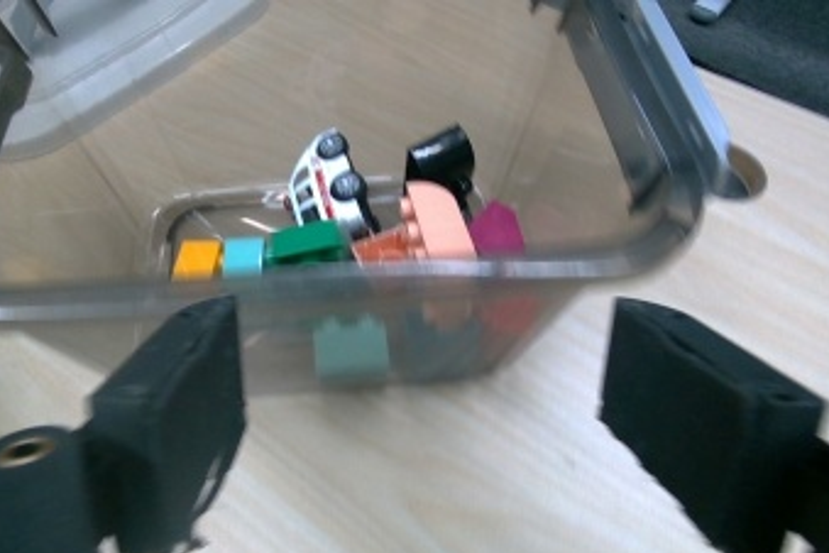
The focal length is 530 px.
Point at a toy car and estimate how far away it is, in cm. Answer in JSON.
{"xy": [328, 184], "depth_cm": 26.2}
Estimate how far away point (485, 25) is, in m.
0.240
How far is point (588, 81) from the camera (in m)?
0.199
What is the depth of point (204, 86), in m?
0.258
